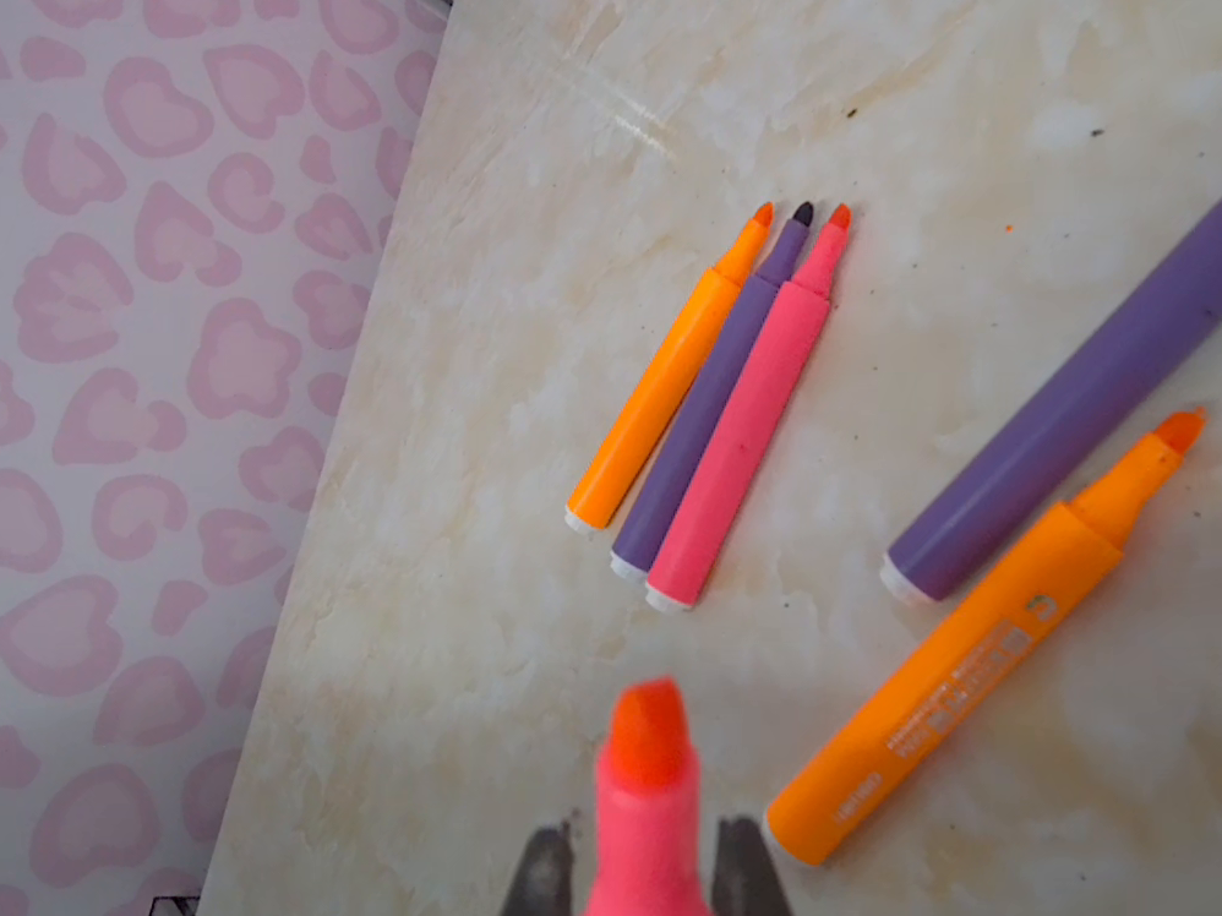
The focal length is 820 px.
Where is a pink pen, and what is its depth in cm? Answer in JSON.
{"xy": [802, 306], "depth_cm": 23.5}
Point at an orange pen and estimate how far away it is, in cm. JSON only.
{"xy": [647, 414], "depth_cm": 27.9}
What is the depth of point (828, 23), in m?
0.28
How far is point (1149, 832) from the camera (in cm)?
14.3
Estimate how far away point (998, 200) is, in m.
0.21
